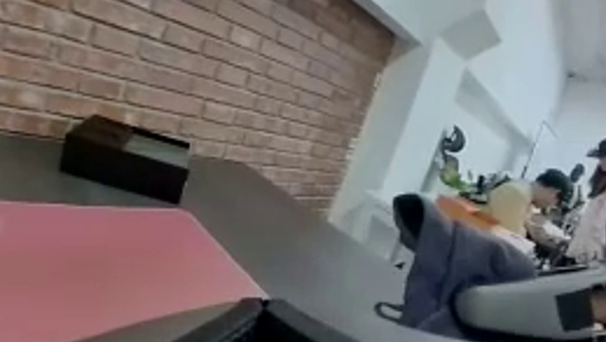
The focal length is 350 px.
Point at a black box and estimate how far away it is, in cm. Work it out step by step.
Position in the image: (125, 155)
Edges: (64, 139), (187, 175)
Apparent span = sqrt((187 - 64)^2 + (175 - 139)^2) = 128 px
Physical span ≈ 24.9 cm
Depth = focal length * physical span / apparent span = 350 * 24.9 / 128 = 68.1 cm
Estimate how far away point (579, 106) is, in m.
4.33
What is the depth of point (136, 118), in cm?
88.9
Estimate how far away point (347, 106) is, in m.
1.43
